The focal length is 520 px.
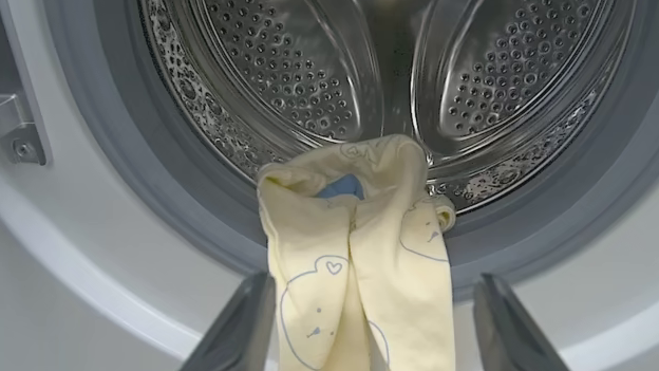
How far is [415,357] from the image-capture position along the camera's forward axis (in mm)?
304

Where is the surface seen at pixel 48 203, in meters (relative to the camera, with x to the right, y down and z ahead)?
(-0.171, 0.011, 0.329)

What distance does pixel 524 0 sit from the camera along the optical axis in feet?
1.807

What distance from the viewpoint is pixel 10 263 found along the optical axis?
0.336m

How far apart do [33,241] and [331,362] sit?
0.199m

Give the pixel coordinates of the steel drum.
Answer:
[387,2]

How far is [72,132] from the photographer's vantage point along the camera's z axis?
302 millimetres

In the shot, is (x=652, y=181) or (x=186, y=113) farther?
(x=186, y=113)

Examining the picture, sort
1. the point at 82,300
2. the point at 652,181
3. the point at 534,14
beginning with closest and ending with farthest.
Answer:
the point at 652,181, the point at 82,300, the point at 534,14

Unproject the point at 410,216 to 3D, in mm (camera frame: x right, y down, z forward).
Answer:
(55, 20, 337)

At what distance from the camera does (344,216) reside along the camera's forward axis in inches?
13.18

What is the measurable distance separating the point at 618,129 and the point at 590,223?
0.054 meters

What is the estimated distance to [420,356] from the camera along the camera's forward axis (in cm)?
30.4

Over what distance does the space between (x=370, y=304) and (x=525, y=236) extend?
0.102 metres

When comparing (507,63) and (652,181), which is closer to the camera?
(652,181)

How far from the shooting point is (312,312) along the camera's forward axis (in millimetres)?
309

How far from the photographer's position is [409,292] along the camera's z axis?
0.311 m
